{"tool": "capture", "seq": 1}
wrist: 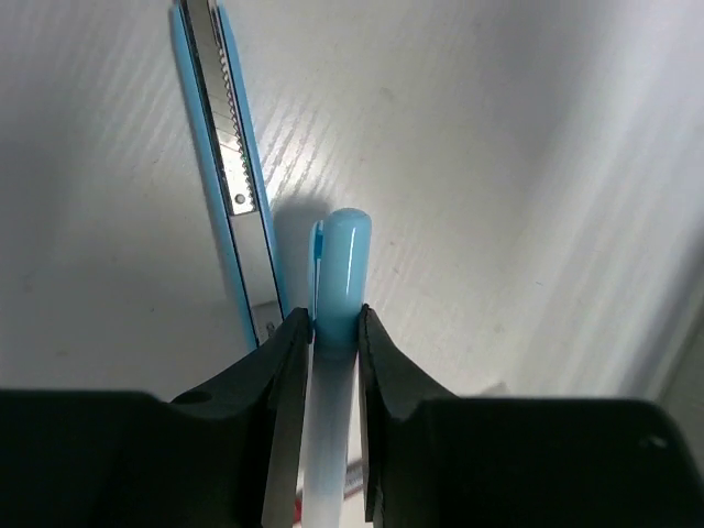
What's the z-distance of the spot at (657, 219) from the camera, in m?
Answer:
0.235
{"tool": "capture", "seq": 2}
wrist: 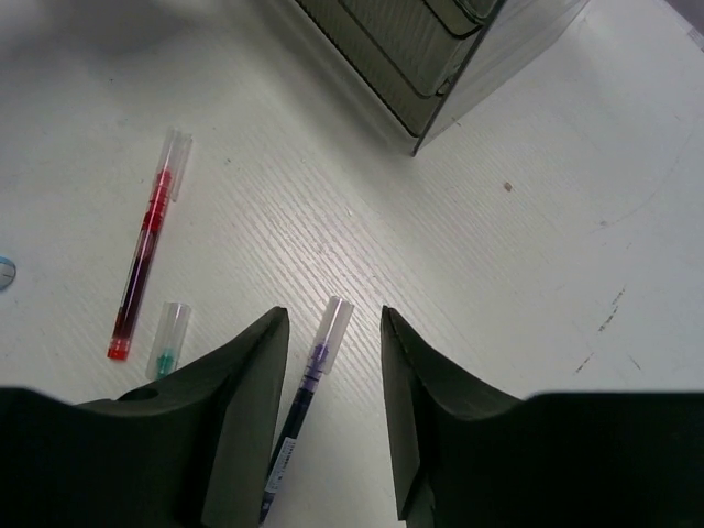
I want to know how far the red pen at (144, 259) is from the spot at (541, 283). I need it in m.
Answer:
0.249
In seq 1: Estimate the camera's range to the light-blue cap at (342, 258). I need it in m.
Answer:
0.132
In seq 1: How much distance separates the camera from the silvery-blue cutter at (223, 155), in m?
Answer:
0.141
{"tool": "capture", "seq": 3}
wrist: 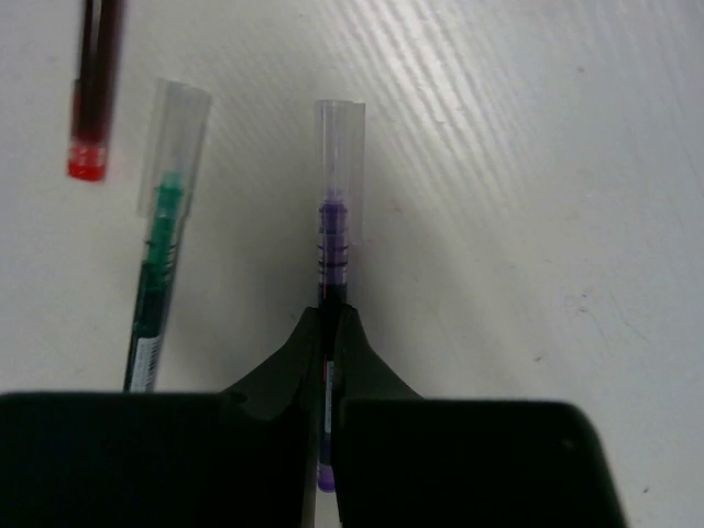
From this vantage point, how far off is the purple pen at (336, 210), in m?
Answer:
0.139
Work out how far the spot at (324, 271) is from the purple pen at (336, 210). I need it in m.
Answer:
0.021
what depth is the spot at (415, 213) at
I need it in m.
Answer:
0.140
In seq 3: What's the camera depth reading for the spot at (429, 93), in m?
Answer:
0.128
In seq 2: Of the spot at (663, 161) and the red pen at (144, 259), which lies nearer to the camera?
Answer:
red pen at (144, 259)
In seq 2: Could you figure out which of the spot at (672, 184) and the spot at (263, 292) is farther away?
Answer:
spot at (672, 184)
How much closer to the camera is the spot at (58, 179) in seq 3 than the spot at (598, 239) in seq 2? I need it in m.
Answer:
0.159
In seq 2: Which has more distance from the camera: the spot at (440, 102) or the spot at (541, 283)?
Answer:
spot at (541, 283)
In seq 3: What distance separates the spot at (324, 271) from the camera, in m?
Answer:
0.144
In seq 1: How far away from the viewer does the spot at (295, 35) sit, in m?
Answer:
0.143
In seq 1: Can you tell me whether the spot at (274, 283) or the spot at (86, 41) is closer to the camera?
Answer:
spot at (86, 41)
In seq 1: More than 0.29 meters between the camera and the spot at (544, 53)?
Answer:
No.
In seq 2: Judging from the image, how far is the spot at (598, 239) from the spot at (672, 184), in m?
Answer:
0.079
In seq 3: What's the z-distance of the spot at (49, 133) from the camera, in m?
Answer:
0.132
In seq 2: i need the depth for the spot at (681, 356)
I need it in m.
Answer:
0.286
